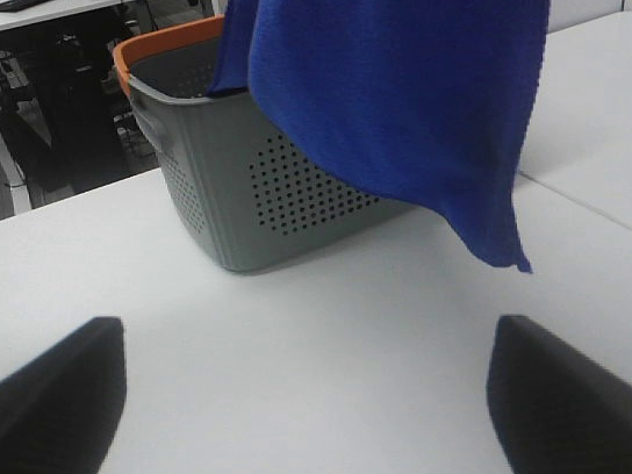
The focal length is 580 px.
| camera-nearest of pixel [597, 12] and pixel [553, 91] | Pixel [553, 91] |
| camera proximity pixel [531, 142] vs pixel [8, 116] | Pixel [531, 142] |
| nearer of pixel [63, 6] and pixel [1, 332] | Pixel [1, 332] |
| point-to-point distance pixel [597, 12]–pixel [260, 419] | 801 millimetres |
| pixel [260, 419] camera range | 395 millimetres |
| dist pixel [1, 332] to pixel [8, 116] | 2101 millimetres |
